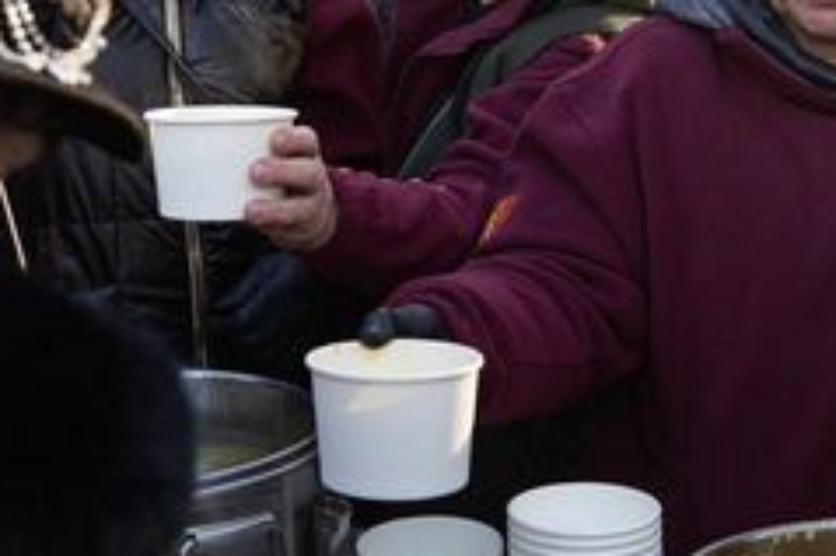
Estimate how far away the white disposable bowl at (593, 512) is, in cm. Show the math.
Opposite edges: (506, 509), (661, 509)
True size ~ 15.2 cm
Size in pixels = 661 - 506 = 155 px
Focal length ~ 1680 px
Distance from the camera = focal length * true size / size in pixels = 1680 * 15.2 / 155 = 164.7 cm
